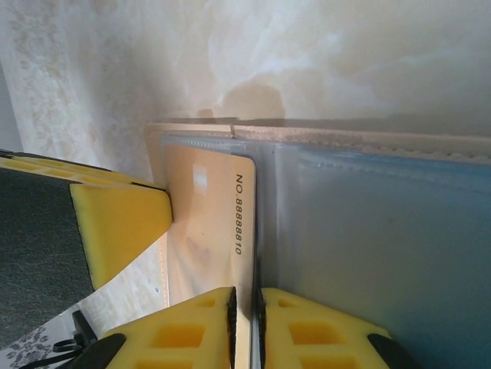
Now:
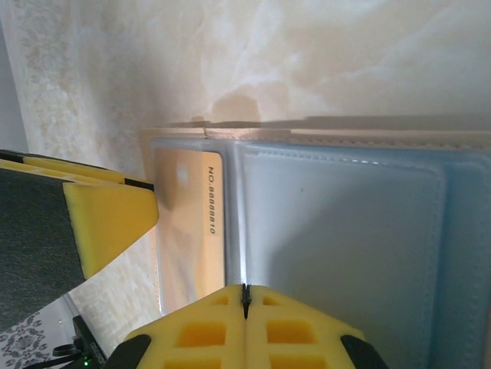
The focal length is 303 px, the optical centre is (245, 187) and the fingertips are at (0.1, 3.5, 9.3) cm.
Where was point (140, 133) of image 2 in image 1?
[146, 129]
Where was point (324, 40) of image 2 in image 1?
[376, 13]
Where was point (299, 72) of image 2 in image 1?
[339, 57]
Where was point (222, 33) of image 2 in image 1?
[236, 8]
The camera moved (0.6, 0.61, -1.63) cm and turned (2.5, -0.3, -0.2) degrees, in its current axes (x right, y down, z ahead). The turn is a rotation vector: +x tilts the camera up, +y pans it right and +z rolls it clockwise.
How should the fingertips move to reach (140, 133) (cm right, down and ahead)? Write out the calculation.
In image 1: (146, 129)
Lens distortion: small
With the camera's turn undone = (146, 129) rotated by (-2.5, 0.3, 0.2) degrees = (149, 142)
Parallax in x = 149 - 140 = 9 px, too small to triangulate
Estimated depth: about 16.5 cm
Right of the camera = (x - centre x) * depth / focal length = (140 - 245) * 16.5 / 303 = -5.7 cm
Down from the camera = (y - centre y) * depth / focal length = (133 - 187) * 16.5 / 303 = -2.9 cm
Offset = (right, down, depth) - fingertips = (-5.7, -2.9, 16.5) - (0.1, 3.5, 9.3) = (-5.8, -6.4, 7.2) cm
Is that point where the fingertips would close? no
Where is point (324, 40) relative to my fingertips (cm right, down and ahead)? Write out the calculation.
In image 1: (376, 13)
Lens distortion: small
With the camera's turn undone = (376, 13) rotated by (-2.5, 0.3, 0.2) degrees = (375, 30)
Parallax in x = 375 - 324 = 51 px
Pixels from centre = 375 - 245 = 130 px
Depth = (focal length * move right - pixels from centre * move ahead) / parallax = (303 * 0.6 - 130 * (-1.63)) / 51 = (181.8 - (-211.9)) / 51 = 393.7 / 51 = 7.7 cm
Right of the camera = (x - centre x) * depth / focal length = (324 - 245) * 7.7 / 303 = 2.0 cm
Down from the camera = (y - centre y) * depth / focal length = (40 - 187) * 7.7 / 303 = -3.7 cm
Offset = (right, down, depth) - fingertips = (2.0, -3.7, 7.7) - (0.1, 3.5, 9.3) = (1.9, -7.2, -1.6) cm
Is that point where the fingertips would close? no
